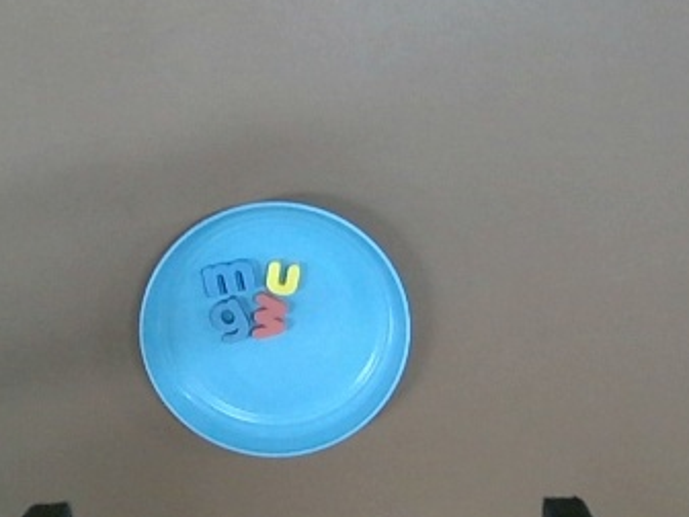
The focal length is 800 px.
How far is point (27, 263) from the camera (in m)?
0.584
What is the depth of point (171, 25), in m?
0.551
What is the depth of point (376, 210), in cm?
58.8
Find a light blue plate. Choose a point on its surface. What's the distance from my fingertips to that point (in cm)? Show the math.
Where the fingertips would meet: at (311, 511), depth ~ 16.4 cm
Light blue plate: at (269, 374), depth ~ 60.7 cm
Ahead = object depth - fingertip depth = 60.7 - 16.4 = 44.3 cm
Right of the fingertips ~ -6.1 cm
Down from the fingertips ~ 5.6 cm
Total distance = sqrt(ahead**2 + right**2 + down**2) = sqrt(44.3**2 + (-6.1)**2 + 5.6**2) = 45.1 cm
